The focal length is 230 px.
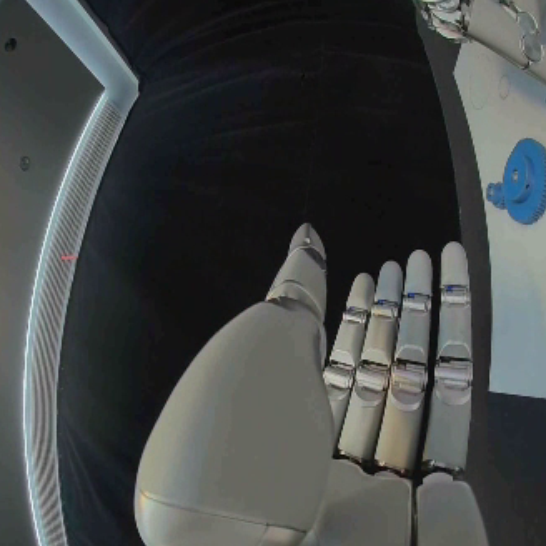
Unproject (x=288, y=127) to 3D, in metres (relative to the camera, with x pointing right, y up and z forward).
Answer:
(0.050, 0.425, 0.783)

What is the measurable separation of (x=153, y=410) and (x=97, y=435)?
1.499 feet

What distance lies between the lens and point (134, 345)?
79.8 centimetres

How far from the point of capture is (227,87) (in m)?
0.93

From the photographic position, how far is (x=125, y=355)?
80.4 cm

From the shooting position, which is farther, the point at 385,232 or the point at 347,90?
the point at 347,90

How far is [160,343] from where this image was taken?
0.76 meters

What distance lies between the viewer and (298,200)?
710 mm

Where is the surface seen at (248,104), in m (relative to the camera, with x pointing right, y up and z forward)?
(-0.105, 0.558, 0.864)

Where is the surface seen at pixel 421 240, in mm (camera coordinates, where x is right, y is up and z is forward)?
(421, 89, 572)

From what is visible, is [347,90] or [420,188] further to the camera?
[347,90]

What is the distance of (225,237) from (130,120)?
995mm

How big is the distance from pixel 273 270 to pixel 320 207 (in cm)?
20.9

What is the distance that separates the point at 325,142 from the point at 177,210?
0.57 metres

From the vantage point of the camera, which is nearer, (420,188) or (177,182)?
(420,188)

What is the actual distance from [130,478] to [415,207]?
4.374 ft

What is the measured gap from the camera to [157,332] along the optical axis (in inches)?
30.44

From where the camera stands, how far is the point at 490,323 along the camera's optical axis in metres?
0.17

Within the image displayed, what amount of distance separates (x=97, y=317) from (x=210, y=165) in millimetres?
754

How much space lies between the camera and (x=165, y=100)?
1047 millimetres

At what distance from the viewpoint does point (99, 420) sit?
0.80 m
